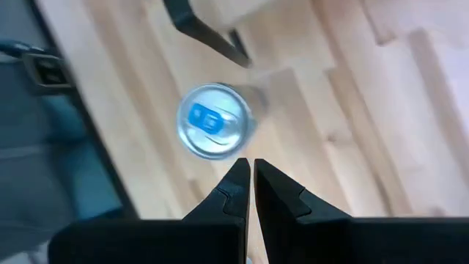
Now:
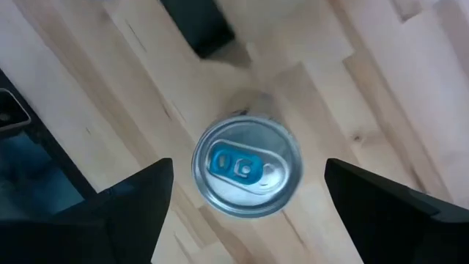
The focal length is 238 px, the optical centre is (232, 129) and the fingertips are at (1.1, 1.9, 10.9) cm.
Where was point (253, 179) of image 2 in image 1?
[215, 131]
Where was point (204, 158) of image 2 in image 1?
[186, 111]
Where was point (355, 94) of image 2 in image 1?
[333, 101]
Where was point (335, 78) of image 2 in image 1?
[317, 85]
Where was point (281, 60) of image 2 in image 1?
[274, 63]
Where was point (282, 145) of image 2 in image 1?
[239, 109]
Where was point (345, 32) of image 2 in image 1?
[330, 48]
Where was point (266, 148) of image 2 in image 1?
[228, 110]
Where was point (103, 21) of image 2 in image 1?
[140, 17]
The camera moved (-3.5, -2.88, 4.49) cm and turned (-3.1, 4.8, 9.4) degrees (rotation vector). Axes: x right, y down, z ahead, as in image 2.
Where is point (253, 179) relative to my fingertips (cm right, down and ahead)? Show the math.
Match in image 1: (215, 131)
Lens distortion: small
Corrected for the turn = (215, 131) rotated by (3.1, -4.8, -9.4) degrees = (194, 123)
Disparity in x = 194 − 253 = -59 px
Pixels from centre = 194 − 232 = -38 px
Depth = (focal length × move right − pixels from centre × move ahead) ÷ disparity = (238 × (-3.5) − (-38) × 4.49) ÷ (-59) = (-833 − (-170.62)) ÷ (-59) = -662.38 ÷ (-59) = 11.2 cm
Right of the camera = (x − centre x) × depth ÷ focal length = (253 − 232) × 11.2 ÷ 238 = 1.0 cm
Down from the camera = (y − centre y) × depth ÷ focal length = (179 − 129) × 11.2 ÷ 238 = 2.4 cm
From the fingertips = (right, down, depth) − fingertips = (1.0, 2.4, 11.2) − (1.1, 1.9, 10.9) = (-0.1, 0.5, 0.3) cm
Between the fingers? yes
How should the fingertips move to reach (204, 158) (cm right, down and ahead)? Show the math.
Match in image 1: (186, 111)
Lens distortion: small
Corrected for the turn = (186, 111) rotated by (3.1, -4.8, -9.4) degrees = (161, 107)
Disparity in y = 107 − 158 = -51 px
Pixels from centre = 107 − 129 = -22 px
Depth = (focal length × move down − pixels from centre × move ahead) ÷ disparity = (238 × (-2.88) − (-22) × 4.49) ÷ (-51) = (-685.44 − (-98.78)) ÷ (-51) = -586.66 ÷ (-51) = 11.5 cm
Right of the camera = (x − centre x) × depth ÷ focal length = (204 − 232) × 11.5 ÷ 238 = -1.4 cm
Down from the camera = (y − centre y) × depth ÷ focal length = (158 − 129) × 11.5 ÷ 238 = 1.4 cm
From the fingertips = (right, down, depth) − fingertips = (-1.4, 1.4, 11.5) − (1.1, 1.9, 10.9) = (-2.5, -0.5, 0.6) cm
Between the fingers? maybe
